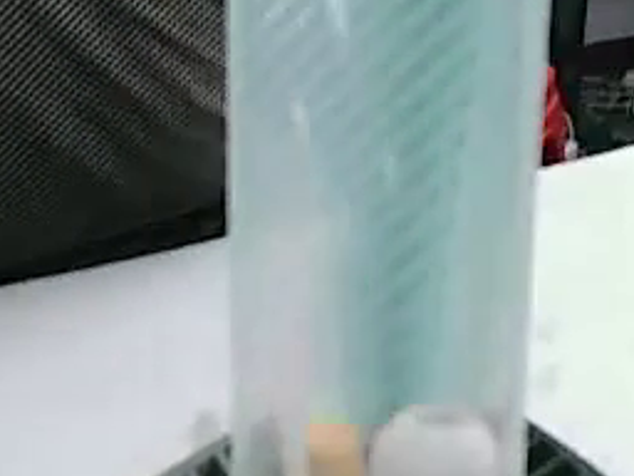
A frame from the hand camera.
> So is the surface at column 23, row 21 further from the camera than 80 cm, would you say? Write 1 for yes and 0 for no.
0
> Say the depth of the surface at column 120, row 147. Measure in centimeters. Leave out the unit.
66.2
> How far does the surface at column 137, row 63 lie from the point of view of this shot? Measure in centimeters. Leave out the unit.
62.9
> Depth to the surface at column 18, row 214, please. Measure in centimeters. Leave out the unit.
65.8
> Estimate how far the surface at column 137, row 63 lies from the surface at column 23, row 83 in the physical scene. Measure in centimeters. Leave out the unit.
6.4
